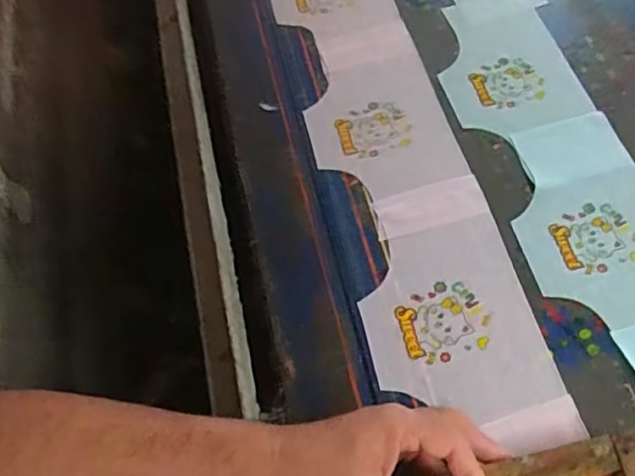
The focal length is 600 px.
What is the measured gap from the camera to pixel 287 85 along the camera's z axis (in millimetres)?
769

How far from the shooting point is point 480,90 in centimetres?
69.6

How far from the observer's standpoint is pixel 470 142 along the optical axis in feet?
2.155

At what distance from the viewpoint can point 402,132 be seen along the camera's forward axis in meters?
0.683

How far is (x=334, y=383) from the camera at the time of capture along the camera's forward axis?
21.56 inches

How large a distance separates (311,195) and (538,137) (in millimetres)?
260

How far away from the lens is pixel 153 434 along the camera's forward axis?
43.0cm

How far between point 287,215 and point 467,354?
0.840 feet

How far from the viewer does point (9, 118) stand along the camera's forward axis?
1.590m

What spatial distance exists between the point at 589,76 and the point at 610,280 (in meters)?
0.279

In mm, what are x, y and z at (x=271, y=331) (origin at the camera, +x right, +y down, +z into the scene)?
(-38, 89, 587)

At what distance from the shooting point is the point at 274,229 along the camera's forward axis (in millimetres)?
669

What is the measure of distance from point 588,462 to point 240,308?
1.154 feet

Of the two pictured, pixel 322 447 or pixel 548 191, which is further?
pixel 548 191

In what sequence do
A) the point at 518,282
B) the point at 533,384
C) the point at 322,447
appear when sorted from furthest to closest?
the point at 518,282 → the point at 533,384 → the point at 322,447

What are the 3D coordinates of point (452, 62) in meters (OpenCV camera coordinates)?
(0.169, -0.214, 0.733)

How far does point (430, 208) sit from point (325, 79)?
9.27 inches

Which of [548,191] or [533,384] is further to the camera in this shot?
[548,191]

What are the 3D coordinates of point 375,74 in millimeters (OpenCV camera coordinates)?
(76, -195, 735)

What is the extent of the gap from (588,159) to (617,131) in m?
0.056

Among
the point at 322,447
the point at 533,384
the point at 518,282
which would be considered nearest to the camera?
the point at 322,447

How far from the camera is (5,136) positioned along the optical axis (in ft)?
5.299
